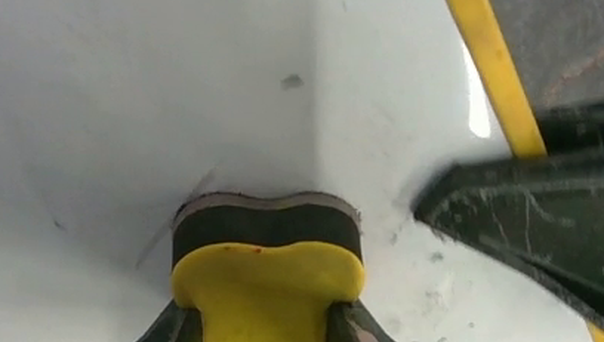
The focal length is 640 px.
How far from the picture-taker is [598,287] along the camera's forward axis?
0.440ft

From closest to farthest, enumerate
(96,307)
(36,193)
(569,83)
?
(36,193)
(96,307)
(569,83)

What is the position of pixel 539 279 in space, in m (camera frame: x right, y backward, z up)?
(0.050, -0.135, -0.023)

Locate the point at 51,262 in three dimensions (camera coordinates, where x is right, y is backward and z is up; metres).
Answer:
(-0.056, -0.137, -0.020)

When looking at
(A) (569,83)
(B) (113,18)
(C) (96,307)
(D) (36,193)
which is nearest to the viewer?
(B) (113,18)

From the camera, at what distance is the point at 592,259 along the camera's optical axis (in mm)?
129

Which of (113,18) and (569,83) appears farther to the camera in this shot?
(569,83)

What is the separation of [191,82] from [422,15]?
1.56 inches

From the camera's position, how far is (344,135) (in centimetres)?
11.8

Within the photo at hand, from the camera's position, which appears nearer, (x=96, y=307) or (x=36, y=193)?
(x=36, y=193)

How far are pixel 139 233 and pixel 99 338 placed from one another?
0.130 feet

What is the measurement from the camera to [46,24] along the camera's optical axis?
0.341ft

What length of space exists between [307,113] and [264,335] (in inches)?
1.83

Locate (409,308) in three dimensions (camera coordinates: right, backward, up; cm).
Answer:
(2.5, -15.2, -3.3)

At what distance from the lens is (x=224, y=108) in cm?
11.4

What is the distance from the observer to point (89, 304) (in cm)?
14.7

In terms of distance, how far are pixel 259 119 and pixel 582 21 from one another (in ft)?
1.12

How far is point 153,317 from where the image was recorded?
15.1 cm

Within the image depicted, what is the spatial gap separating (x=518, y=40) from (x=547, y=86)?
4.4 cm

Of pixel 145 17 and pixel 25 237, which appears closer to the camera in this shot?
pixel 145 17

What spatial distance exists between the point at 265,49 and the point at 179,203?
0.04m

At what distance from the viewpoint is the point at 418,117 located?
116mm

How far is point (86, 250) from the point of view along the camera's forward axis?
13.6cm
